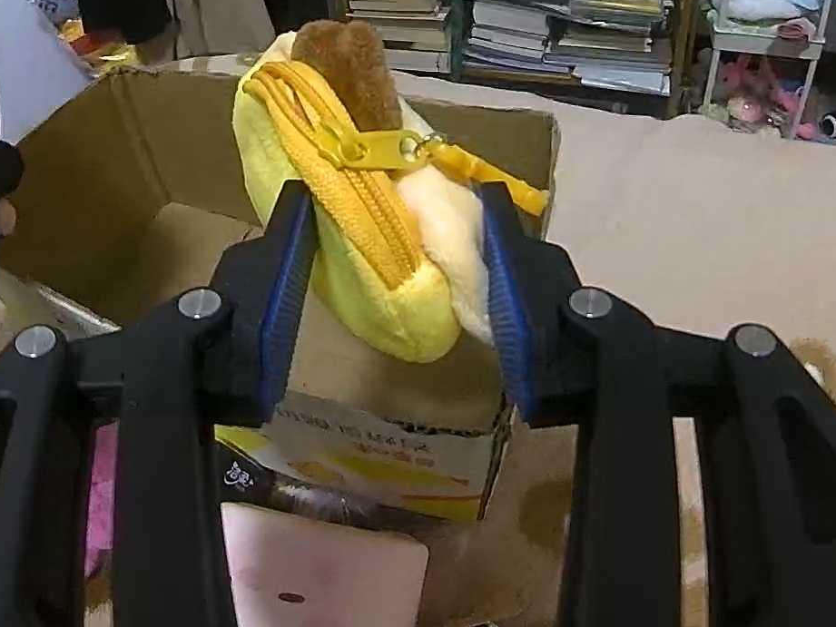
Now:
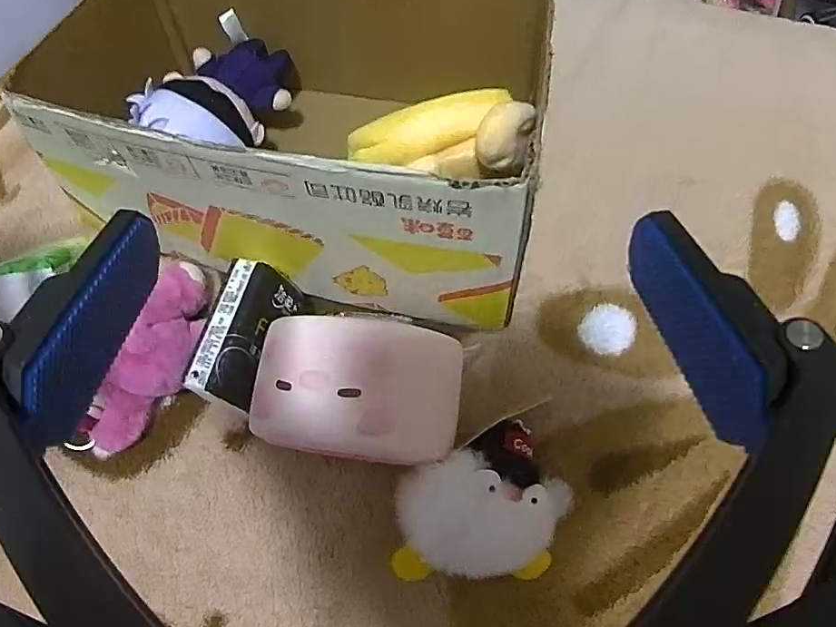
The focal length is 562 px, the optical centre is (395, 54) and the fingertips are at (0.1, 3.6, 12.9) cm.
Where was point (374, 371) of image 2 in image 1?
[320, 580]
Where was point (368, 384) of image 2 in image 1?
[312, 591]
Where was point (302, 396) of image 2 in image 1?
[241, 592]
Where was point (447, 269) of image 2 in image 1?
[409, 481]
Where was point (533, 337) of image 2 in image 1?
[512, 526]
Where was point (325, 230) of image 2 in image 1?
[271, 432]
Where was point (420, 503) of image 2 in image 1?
out of view
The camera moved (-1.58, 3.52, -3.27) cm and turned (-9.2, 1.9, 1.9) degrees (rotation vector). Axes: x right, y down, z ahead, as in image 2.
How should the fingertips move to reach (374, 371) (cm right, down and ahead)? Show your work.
Same point in image 1: (320, 580)
Lens distortion: too large to triangulate
Depth by eye: about 17.0 cm
Right of the camera: about -0.7 cm
Down from the camera: about 10.9 cm
From the fingertips = (right, down, depth) - fingertips = (-0.7, 10.9, 17.0) - (0.1, 3.6, 12.9) = (-0.8, 7.3, 4.1) cm
Would closing now pinch that exact spot? no
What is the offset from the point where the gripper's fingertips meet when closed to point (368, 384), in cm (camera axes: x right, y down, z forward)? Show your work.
Same point in image 1: (312, 591)
Lens distortion: too large to triangulate
Depth by eye: about 16.7 cm
Right of the camera: about -0.9 cm
Down from the camera: about 11.2 cm
From the fingertips = (right, down, depth) - fingertips = (-0.9, 11.2, 16.7) - (0.1, 3.6, 12.9) = (-1.0, 7.6, 3.8) cm
Would closing now pinch that exact spot? no
